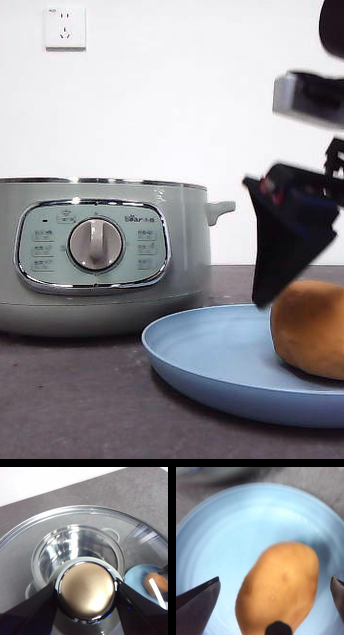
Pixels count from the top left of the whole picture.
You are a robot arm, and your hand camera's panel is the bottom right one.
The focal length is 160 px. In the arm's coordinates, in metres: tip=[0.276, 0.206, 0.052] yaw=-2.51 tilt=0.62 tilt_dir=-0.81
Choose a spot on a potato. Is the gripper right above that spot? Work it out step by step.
Potato: at (280, 586)
Spot straight below the gripper: (275, 580)
Offset right in the picture ≈ 0.005 m
Offset up in the picture ≈ -0.005 m
Picture right, in the arm's axes = (cos(yaw), sin(yaw)) = (cos(-2.51), sin(-2.51)) = (-0.807, -0.590)
Picture up, in the arm's axes = (-sin(yaw), cos(yaw)) = (0.590, -0.807)
Move = offset right * picture right + offset up * picture up = 0.005 * (-0.807, -0.590) + (-0.005) * (0.590, -0.807) = (-0.007, 0.001) m
Goal = tip + move = (0.276, 0.206) + (-0.007, 0.001) = (0.269, 0.207) m
Length of the move = sqrt((-0.007)^2 + 0.001^2) = 0.007 m
Lined up (within 0.02 m)? 0.007 < 0.02, so yes
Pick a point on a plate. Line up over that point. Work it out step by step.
Plate: at (231, 530)
Spot straight below the gripper: (275, 580)
Offset right in the picture ≈ -0.053 m
Offset up in the picture ≈ 0.058 m
Picture right, in the arm's axes = (cos(yaw), sin(yaw)) = (cos(-2.51), sin(-2.51)) = (-0.807, -0.590)
Picture up, in the arm's axes = (-sin(yaw), cos(yaw)) = (0.590, -0.807)
Move = offset right * picture right + offset up * picture up = -0.053 * (-0.807, -0.590) + 0.058 * (0.590, -0.807) = (0.077, -0.016) m
Goal = tip + move = (0.276, 0.206) + (0.077, -0.016) = (0.353, 0.190) m
Length of the move = sqrt(0.077^2 + (-0.016)^2) = 0.079 m
Lined up before moving (within 0.02 m)? 0.079 >= 0.02, so no
